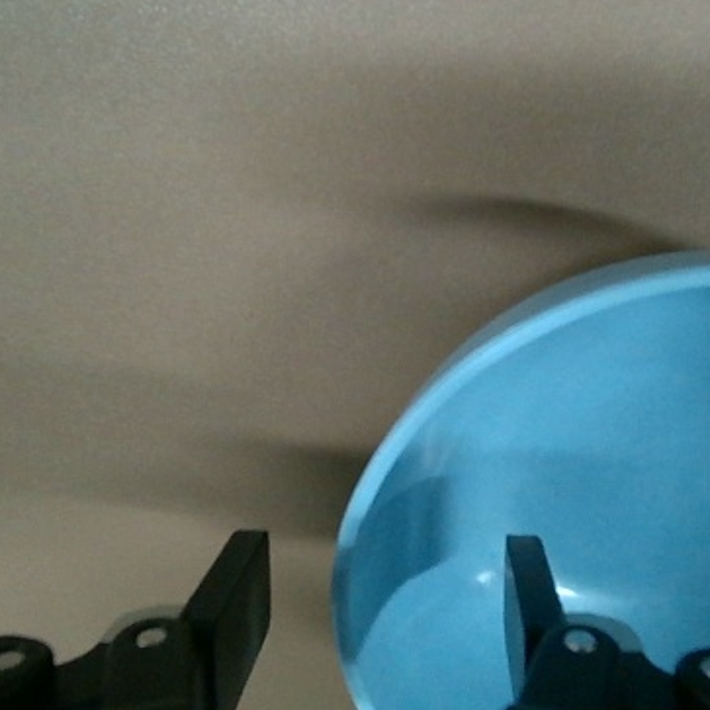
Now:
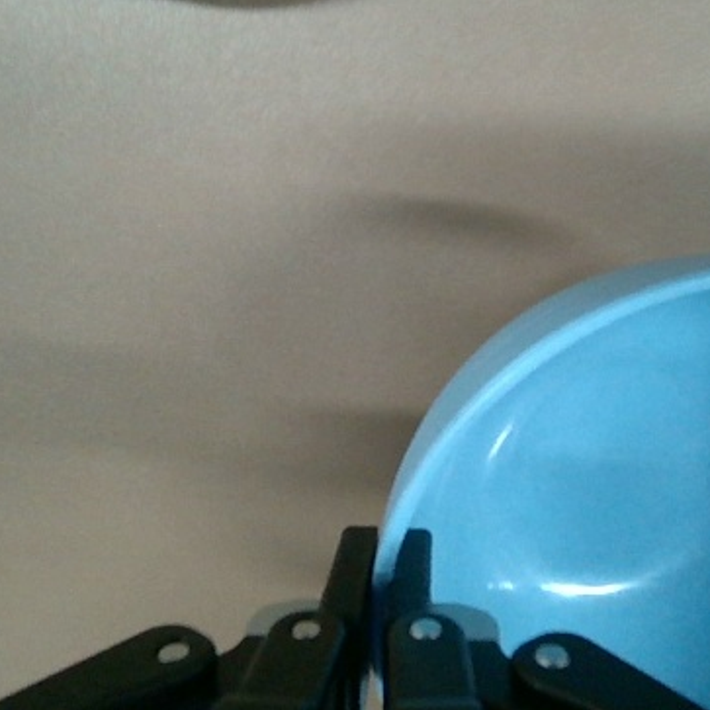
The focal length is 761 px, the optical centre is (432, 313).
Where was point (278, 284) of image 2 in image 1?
[295, 91]
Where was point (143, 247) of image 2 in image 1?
[101, 32]
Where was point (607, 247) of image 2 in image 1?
out of view
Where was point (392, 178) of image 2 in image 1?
out of view
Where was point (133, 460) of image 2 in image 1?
[95, 346]
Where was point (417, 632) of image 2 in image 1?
on the gripper
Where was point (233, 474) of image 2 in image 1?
[231, 367]
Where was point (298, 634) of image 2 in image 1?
on the gripper
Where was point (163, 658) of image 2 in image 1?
on the gripper
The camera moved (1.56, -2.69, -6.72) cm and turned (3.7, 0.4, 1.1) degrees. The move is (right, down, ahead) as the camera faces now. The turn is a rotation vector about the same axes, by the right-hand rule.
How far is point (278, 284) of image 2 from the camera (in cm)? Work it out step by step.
Match in image 1: (295, 91)
Lens distortion: small
With the camera's turn undone = (295, 91) rotated by (-3.7, -0.4, -1.1) degrees = (288, 146)
Shift in y = 146 - 284 = -138 px
Pixels from centre = 146 - 313 = -167 px
Depth = (focal length * move down - pixels from centre * move ahead) / shift = (761 * (-2.69) - (-167) * (-6.72)) / (-138) = (-2047.09 - 1122.24) / (-138) = -3169.33 / (-138) = 23.0 cm
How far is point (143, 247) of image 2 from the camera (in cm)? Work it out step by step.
Match in image 1: (101, 32)
Lens distortion: small
With the camera's turn undone = (101, 32) rotated by (-3.7, -0.4, -1.1) degrees = (97, 92)
Shift in y = 92 - 247 = -155 px
Pixels from centre = 92 - 313 = -221 px
Depth = (focal length * move down - pixels from centre * move ahead) / shift = (761 * (-2.69) - (-221) * (-6.72)) / (-155) = (-2047.09 - 1485.12) / (-155) = -3532.21 / (-155) = 22.8 cm
